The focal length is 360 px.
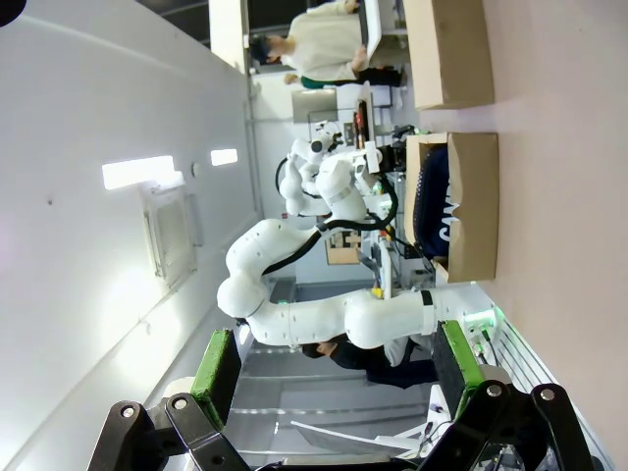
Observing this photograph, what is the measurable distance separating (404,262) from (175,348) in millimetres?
2042

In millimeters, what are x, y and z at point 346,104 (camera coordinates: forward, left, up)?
(5448, -520, 2229)

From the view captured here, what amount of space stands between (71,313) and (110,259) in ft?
1.721

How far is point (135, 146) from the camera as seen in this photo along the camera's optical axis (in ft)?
8.093

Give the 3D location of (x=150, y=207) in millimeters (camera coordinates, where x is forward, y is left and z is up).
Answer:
(2626, 1299, 282)

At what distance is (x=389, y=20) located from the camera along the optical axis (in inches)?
55.40

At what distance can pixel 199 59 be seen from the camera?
12.321ft

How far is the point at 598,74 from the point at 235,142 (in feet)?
17.456

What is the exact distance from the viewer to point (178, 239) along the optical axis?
10.202 feet

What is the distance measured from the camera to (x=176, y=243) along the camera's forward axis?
10.092 ft

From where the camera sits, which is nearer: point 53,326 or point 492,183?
point 492,183

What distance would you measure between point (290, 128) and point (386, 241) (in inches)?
141.90

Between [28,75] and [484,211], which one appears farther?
[28,75]

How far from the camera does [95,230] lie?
1.953m

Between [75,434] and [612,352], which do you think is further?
[75,434]

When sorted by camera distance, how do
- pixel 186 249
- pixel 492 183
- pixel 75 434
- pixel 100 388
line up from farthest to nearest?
pixel 186 249, pixel 100 388, pixel 75 434, pixel 492 183

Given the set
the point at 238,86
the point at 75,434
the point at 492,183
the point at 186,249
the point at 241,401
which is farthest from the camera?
the point at 238,86

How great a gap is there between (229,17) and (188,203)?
12.193 feet

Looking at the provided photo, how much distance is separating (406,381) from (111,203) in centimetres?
279.2

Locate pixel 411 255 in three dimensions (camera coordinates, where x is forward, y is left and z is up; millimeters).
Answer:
(2443, -680, -87)

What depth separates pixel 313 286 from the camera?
16.860 feet

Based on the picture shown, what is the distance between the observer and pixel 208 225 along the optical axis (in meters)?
3.910

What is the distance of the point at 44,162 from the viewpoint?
149.0cm
